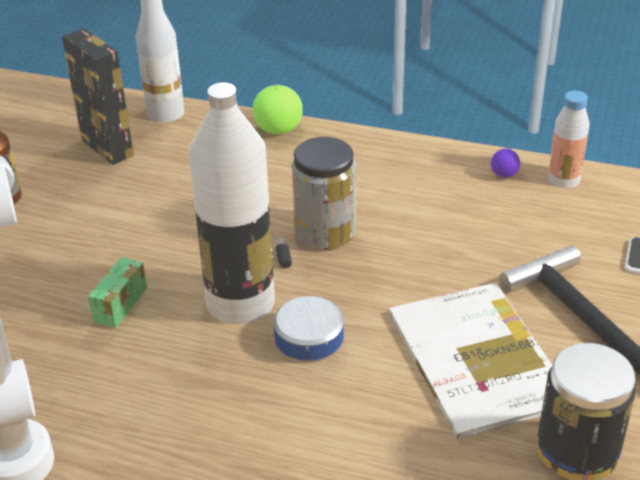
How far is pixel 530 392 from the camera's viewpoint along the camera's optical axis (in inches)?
48.45

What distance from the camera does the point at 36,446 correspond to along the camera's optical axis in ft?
3.77

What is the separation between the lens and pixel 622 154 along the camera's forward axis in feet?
9.33

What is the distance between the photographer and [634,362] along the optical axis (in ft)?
4.11

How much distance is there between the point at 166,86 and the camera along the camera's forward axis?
5.457ft

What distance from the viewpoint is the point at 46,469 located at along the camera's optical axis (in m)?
1.16

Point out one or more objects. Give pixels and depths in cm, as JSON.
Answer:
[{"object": "plug", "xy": [283, 253], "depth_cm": 142.3}, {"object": "box", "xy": [98, 95], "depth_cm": 154.1}]

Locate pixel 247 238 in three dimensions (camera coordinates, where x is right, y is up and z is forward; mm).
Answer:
(-85, 2, 1261)

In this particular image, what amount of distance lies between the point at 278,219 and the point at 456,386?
0.39m

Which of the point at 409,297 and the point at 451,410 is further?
the point at 409,297

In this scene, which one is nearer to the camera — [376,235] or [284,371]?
[284,371]

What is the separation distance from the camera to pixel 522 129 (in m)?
2.95

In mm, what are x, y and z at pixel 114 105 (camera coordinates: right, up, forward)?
(-298, 195, 1560)

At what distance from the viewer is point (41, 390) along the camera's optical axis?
4.138 feet

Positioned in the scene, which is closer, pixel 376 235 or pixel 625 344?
pixel 625 344

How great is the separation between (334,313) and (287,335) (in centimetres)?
6.7

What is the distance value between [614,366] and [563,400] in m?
0.07

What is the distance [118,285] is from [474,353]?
44.4 centimetres
